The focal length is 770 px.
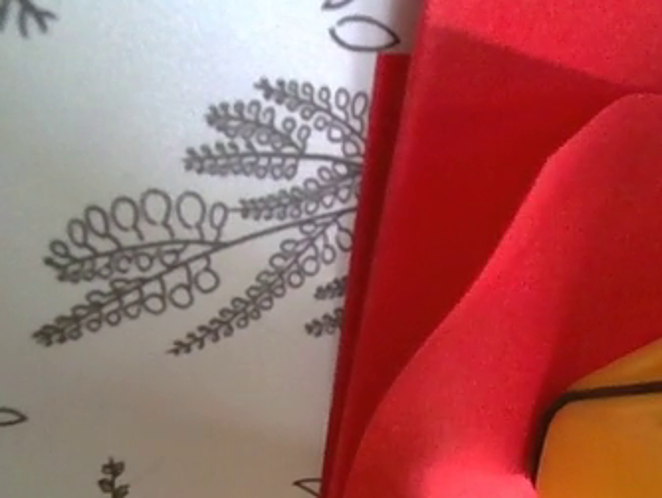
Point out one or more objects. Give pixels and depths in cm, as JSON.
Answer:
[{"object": "folded red paper", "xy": [653, 92], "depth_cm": 8.0}]

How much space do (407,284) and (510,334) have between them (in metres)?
0.016

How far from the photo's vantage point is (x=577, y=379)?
91mm

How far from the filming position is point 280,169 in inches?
2.45

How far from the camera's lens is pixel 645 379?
8.7 cm

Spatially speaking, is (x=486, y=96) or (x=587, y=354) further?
(x=587, y=354)

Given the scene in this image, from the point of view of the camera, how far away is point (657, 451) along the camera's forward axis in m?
0.072

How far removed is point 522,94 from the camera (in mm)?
71

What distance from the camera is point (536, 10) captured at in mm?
69

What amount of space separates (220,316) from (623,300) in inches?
2.00

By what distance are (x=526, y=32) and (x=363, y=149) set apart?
0.018 metres

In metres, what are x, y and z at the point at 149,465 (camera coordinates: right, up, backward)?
(-0.015, -0.018, -0.065)

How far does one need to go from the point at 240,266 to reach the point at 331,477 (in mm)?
26

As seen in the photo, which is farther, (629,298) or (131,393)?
(629,298)

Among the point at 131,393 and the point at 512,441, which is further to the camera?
the point at 512,441

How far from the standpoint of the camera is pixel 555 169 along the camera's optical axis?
0.077 metres

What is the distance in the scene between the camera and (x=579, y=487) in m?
0.083

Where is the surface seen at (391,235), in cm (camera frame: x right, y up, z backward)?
(0.5, 0.1, -6.9)
